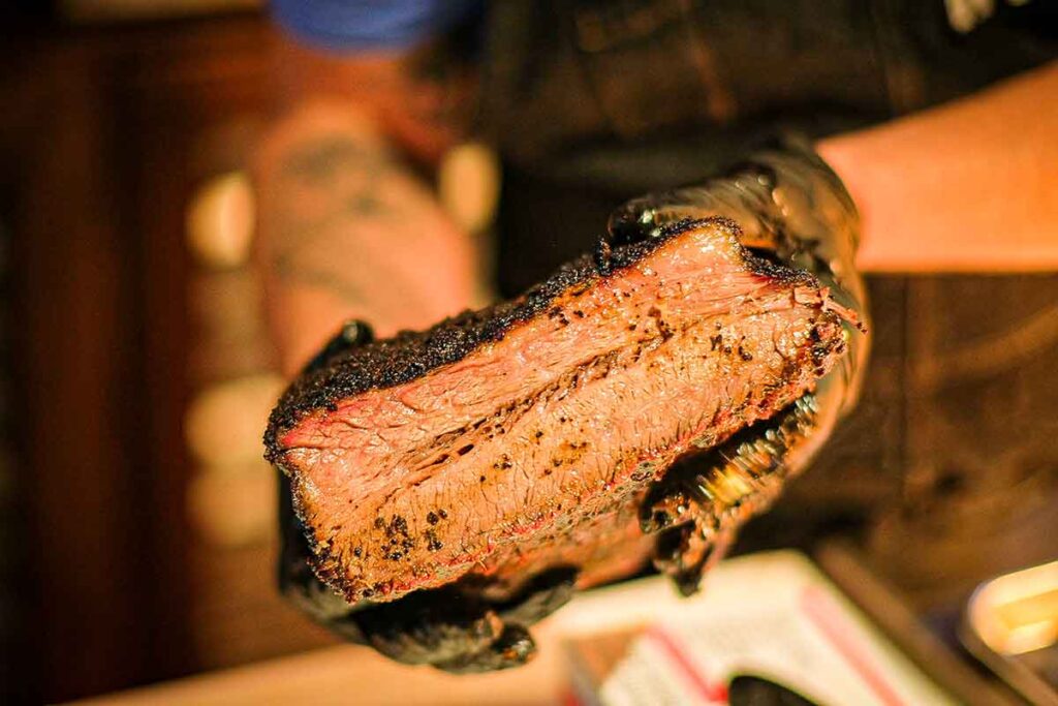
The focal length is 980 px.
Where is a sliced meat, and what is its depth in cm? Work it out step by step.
Position in the image: (545, 413)
Edge pixels: (304, 520), (825, 292)
Span in pixels = √((825 − 304)² + (520 − 292)²) = 569 px
Actual span ≈ 18.4 cm
Distance from the camera = focal length × actual span / span in pixels = 980 × 18.4 / 569 = 31.7 cm
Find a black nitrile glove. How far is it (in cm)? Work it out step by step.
Position in the image: (787, 440)
Edge pixels: (695, 589), (794, 139)
Span in pixels = √((794 − 695)² + (589 − 139)²) = 461 px
Actual span ≈ 16.3 cm
Distance from the camera = focal length × actual span / span in pixels = 980 × 16.3 / 461 = 34.7 cm
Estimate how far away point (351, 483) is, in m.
0.32
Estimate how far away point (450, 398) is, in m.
0.32
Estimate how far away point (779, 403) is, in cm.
31.6
